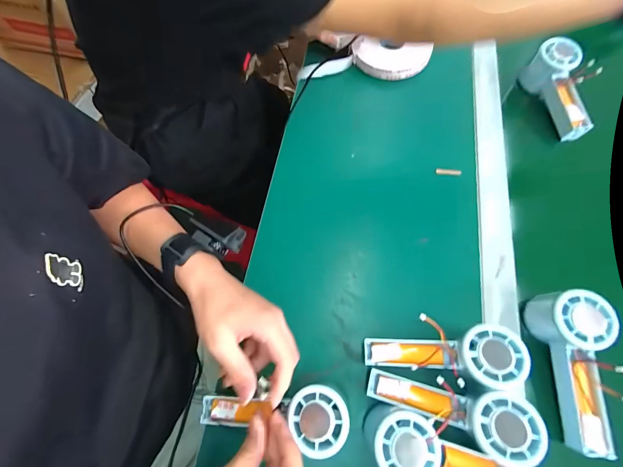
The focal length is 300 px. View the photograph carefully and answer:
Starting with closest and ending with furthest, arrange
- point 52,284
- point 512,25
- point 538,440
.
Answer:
point 52,284 → point 538,440 → point 512,25

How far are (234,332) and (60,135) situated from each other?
8.32 inches

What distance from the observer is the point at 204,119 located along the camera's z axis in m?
0.52

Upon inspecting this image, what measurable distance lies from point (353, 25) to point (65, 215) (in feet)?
1.04

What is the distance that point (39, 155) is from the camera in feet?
0.66

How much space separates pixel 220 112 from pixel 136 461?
1.684ft

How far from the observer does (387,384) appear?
12.40 inches

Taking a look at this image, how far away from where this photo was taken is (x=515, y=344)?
0.29m

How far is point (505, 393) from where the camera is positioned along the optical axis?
282 mm

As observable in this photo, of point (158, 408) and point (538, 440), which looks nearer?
point (538, 440)

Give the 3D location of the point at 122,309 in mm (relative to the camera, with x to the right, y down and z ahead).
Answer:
(-194, 77, 300)

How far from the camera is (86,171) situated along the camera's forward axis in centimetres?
24.9

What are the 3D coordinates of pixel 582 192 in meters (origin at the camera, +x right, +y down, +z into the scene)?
(0.516, -0.079, 0.584)

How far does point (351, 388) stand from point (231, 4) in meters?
0.46

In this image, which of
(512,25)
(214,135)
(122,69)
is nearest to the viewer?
(512,25)

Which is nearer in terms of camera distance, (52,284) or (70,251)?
(52,284)

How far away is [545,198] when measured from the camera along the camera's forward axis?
62.1 centimetres

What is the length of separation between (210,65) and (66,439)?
1.529 ft

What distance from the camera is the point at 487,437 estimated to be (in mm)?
272

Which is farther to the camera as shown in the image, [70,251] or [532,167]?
[532,167]

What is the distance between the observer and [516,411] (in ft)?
0.90

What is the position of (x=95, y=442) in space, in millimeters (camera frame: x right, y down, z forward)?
(-193, 185, 264)

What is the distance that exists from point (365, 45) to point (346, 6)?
0.875ft
